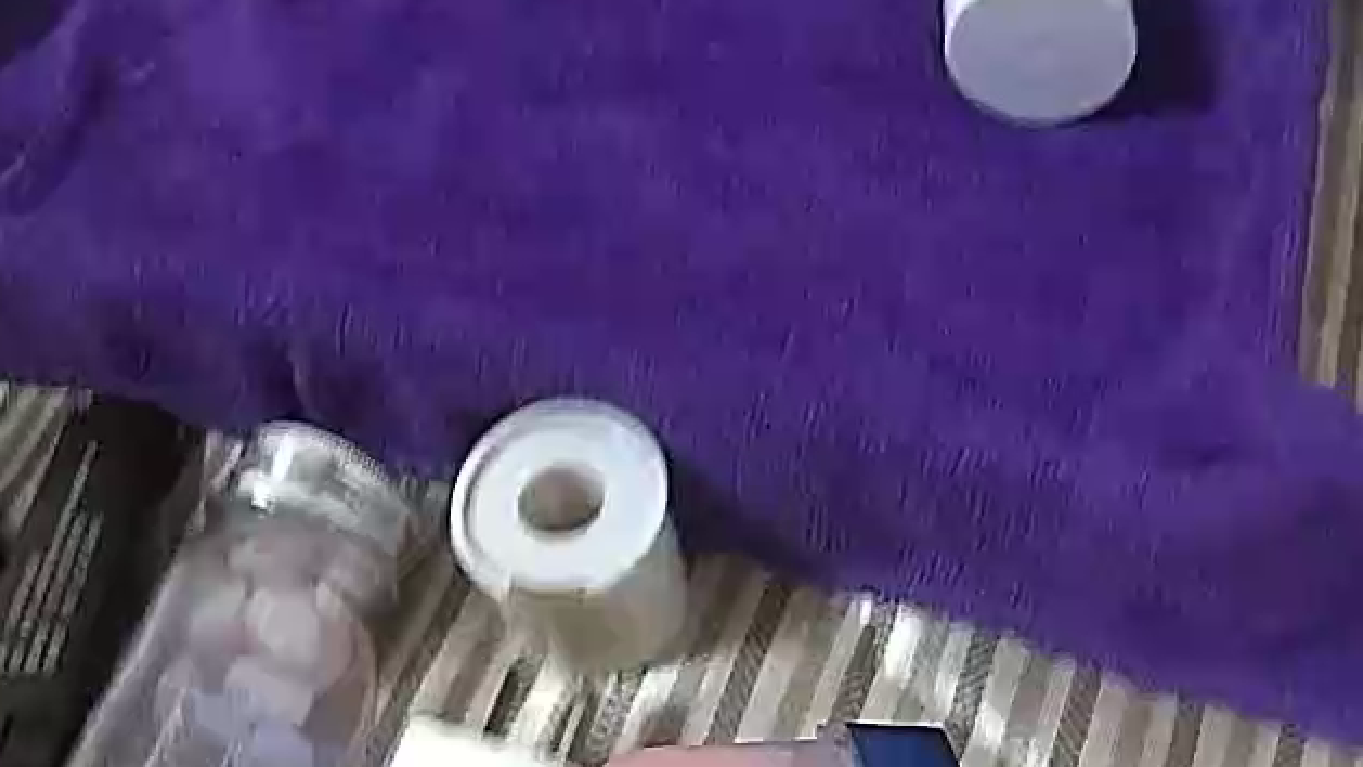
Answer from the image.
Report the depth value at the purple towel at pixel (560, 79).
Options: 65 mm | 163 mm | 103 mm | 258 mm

258 mm

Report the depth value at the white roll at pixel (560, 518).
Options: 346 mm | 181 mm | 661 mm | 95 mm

181 mm

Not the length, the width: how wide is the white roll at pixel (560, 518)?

29 mm

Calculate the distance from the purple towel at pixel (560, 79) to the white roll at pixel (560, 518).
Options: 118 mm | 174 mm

118 mm

